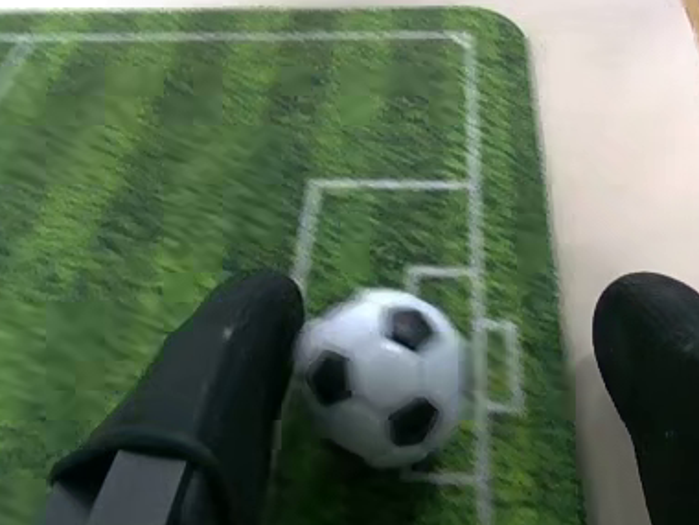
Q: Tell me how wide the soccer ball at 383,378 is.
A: 2.1 cm
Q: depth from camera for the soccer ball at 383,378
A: 8.5 cm
